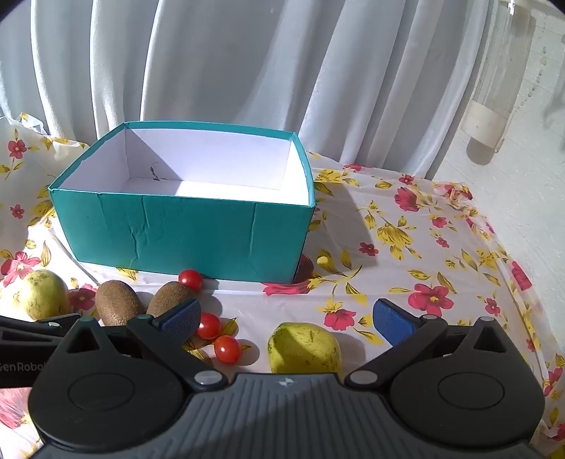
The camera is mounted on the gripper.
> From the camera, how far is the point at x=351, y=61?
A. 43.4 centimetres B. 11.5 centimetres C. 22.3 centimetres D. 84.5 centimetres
A
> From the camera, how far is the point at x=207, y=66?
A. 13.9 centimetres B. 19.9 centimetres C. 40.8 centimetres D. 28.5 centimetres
C
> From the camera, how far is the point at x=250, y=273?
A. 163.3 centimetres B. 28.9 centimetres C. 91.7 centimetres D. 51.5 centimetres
B
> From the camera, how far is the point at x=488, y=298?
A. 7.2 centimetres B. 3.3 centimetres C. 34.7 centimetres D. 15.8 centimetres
C
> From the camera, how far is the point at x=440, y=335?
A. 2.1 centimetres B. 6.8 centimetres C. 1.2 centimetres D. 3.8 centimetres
B
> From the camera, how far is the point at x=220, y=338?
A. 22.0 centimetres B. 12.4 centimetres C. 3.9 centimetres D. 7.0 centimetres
A
